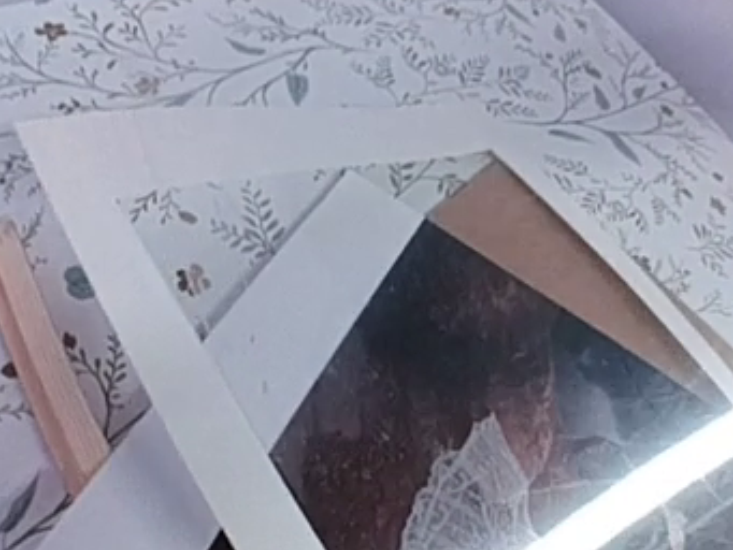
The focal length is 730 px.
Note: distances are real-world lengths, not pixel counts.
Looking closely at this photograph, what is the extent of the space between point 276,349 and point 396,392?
0.057 meters

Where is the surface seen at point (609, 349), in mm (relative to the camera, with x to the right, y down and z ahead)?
(133, 41, 385)

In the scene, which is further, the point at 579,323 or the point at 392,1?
the point at 392,1

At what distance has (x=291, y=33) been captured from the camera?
463 millimetres

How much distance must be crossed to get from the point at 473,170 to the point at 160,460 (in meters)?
0.259

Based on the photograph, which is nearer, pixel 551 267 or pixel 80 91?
pixel 80 91

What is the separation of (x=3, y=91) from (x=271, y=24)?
0.594 ft

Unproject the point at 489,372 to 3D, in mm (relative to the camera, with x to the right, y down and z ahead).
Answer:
(59, 48, 351)

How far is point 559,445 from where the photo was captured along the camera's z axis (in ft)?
1.111

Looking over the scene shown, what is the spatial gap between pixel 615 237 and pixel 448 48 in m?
0.184

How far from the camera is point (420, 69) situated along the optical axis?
485 mm

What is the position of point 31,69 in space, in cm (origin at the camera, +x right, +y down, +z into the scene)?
(-19.0, -11.5, 37.4)

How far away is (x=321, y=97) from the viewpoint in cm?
43.5

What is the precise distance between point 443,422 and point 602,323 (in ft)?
0.420

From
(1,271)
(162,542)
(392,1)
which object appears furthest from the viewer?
(392,1)

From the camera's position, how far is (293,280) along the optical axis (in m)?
0.342

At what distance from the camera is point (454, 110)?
1.542 feet

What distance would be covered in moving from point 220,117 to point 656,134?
1.131ft

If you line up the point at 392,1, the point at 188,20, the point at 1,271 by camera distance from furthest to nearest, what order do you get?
the point at 392,1, the point at 188,20, the point at 1,271

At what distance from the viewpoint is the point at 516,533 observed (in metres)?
0.303

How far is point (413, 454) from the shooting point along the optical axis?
311 millimetres

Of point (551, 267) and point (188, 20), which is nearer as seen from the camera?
point (551, 267)

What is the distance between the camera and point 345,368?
1.061 feet
